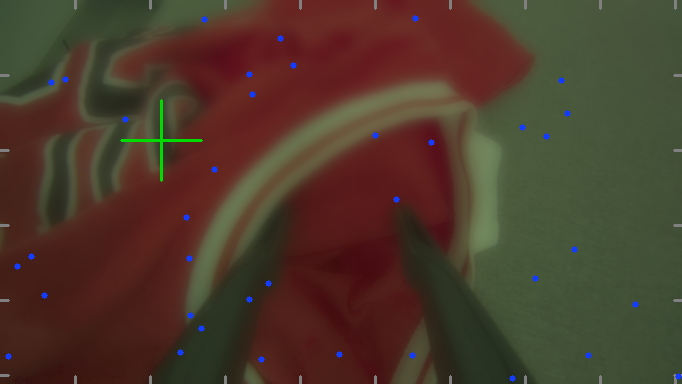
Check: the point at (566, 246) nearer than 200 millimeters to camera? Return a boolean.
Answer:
True
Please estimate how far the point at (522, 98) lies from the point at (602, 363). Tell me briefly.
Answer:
They're about 124 millimeters apart.
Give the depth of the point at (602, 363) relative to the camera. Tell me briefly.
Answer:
Its depth is about 100 millimeters.
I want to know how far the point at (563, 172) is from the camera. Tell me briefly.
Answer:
Close to 119 millimeters.
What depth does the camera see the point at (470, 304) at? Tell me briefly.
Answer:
Close to 65 millimeters.
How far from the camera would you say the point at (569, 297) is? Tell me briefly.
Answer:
106 millimeters from the camera.
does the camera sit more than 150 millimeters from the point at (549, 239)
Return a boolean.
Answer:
False
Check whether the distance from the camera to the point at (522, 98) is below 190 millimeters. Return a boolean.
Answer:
True
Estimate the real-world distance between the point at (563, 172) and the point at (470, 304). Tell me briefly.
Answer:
98 millimeters or so.
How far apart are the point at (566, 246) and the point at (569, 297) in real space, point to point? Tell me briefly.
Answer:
Around 21 millimeters.
